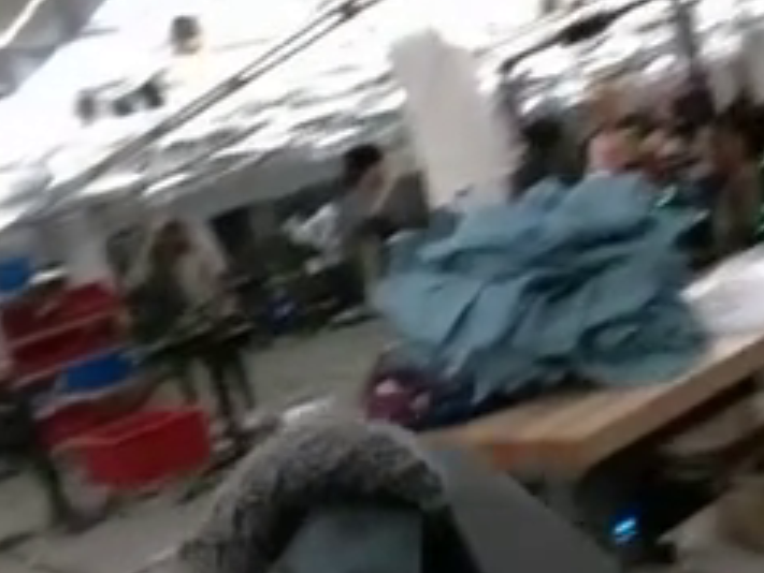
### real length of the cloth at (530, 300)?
~0.57 m

